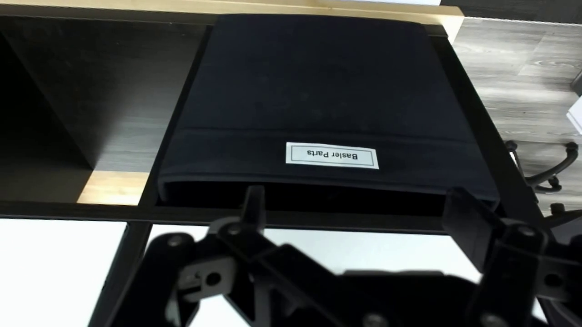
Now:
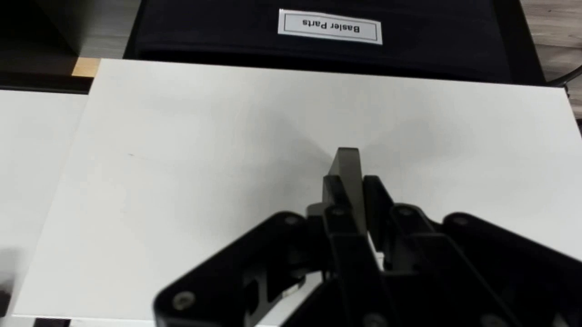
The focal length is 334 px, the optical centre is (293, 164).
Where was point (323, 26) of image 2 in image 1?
[326, 155]
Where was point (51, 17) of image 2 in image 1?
[75, 138]
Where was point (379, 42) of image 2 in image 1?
[375, 166]
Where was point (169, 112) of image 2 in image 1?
hidden
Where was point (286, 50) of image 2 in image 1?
[294, 177]
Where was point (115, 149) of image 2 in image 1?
hidden
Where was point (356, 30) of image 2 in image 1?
[355, 157]
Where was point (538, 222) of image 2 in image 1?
out of view
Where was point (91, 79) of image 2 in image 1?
[114, 206]
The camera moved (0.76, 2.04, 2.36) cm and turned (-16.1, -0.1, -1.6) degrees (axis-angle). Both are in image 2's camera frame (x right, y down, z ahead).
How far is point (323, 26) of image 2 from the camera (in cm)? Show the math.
Match in image 1: (326, 155)
Lens distortion: small
With the camera's turn undone = (326, 155) rotated by (16.1, 0.1, 1.6) degrees = (330, 59)
Parallax in y = 59 - 26 = 33 px
Pixels from centre = 59 - 164 = -105 px
Depth = (focal length · move down - pixels from centre · move ahead) / parallax = (334 · 2.04 - (-105) · 2.36) / 33 = (681.36 - (-247.8)) / 33 = 929.16 / 33 = 28.2 cm
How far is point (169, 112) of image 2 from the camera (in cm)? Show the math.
Match in image 1: hidden, so can't triangulate
Depth by eye ≈ 21.9 cm
